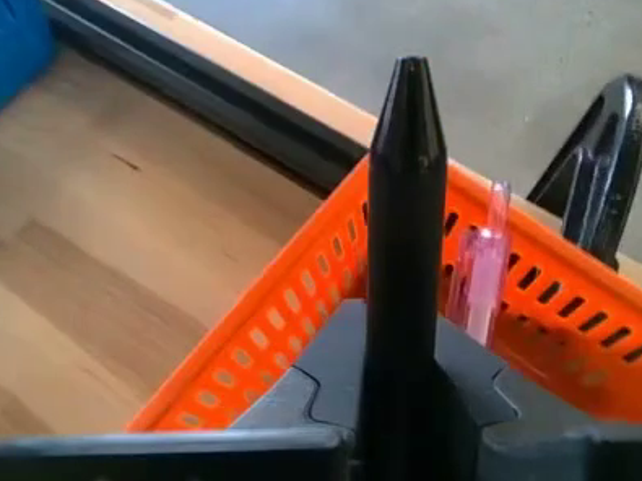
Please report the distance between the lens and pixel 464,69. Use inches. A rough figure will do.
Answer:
It's roughly 32 in from the lens.
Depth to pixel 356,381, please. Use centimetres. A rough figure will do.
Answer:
About 7 cm.
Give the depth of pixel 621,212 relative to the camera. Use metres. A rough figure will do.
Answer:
That's 0.15 m.
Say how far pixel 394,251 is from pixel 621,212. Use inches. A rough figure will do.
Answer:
Roughly 5 in.
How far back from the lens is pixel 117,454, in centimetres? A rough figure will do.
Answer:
The depth is 4 cm.
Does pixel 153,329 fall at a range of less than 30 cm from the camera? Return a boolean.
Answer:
true
